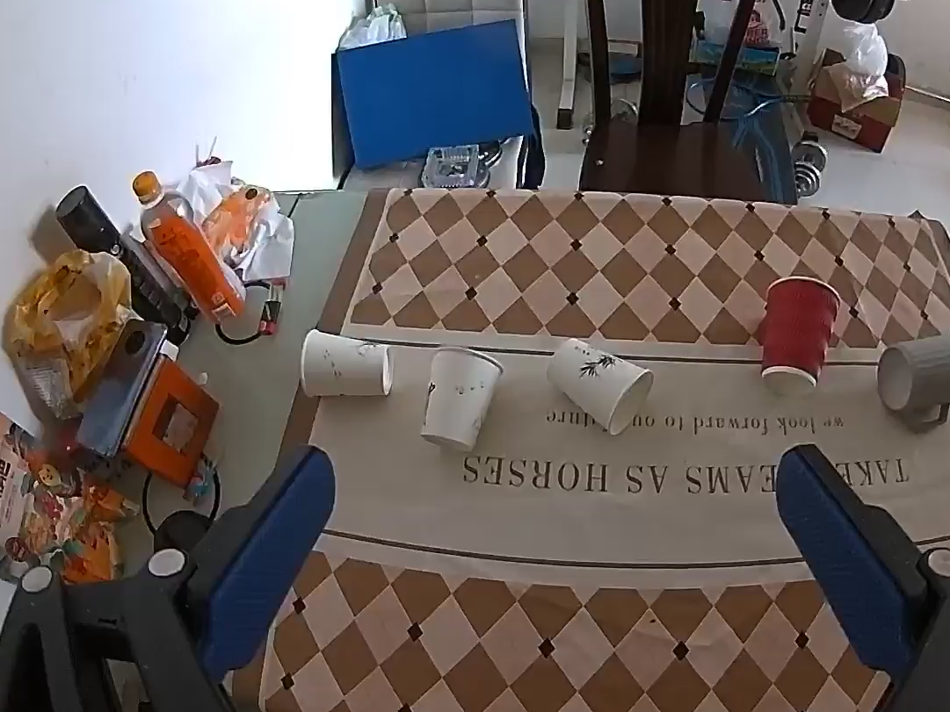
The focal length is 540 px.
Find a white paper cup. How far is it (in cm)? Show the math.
Position in the image: (608, 386)
Edge pixels: (577, 405), (618, 358)
Span in pixels = √((618 − 577)² + (405 − 358)²) = 62 px
Actual span ≈ 6.2 cm
Depth = focal length × actual span ÷ span in pixels = 540 × 6.2 ÷ 62 = 54.0 cm
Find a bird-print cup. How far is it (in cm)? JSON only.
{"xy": [335, 367], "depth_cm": 53.3}
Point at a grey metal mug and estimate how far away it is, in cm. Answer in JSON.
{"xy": [925, 375], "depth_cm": 48.9}
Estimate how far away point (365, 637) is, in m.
0.414
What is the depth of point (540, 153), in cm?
150.5
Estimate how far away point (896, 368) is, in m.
0.524
